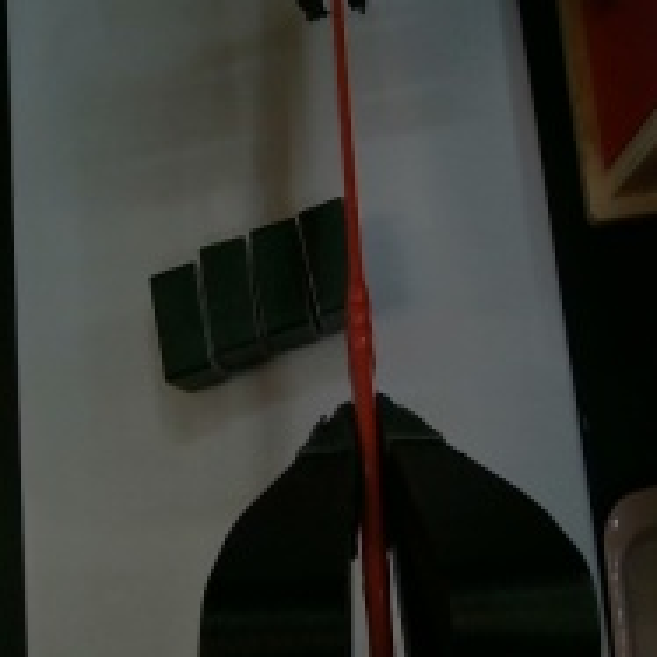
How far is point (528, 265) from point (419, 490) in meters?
0.18

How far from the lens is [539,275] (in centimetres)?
24.8

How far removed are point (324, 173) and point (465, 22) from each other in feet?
0.29

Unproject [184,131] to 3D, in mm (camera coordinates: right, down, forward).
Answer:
(-70, -71, 271)

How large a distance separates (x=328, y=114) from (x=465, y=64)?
0.222ft

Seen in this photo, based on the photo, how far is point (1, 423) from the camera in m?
0.26

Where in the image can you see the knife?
[363,324]

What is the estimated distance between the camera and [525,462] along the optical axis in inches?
9.33

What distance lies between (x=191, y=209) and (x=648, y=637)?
0.25 m

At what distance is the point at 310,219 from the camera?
8.99 inches

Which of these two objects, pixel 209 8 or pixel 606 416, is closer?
pixel 606 416

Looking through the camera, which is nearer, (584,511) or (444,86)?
(584,511)

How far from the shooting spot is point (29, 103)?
10.99 inches

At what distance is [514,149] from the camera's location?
0.26 metres

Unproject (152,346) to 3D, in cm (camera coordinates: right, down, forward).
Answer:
(-8.2, 0.6, 25.7)

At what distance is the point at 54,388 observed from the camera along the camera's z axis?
258 mm

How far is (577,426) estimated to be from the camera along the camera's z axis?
0.779ft
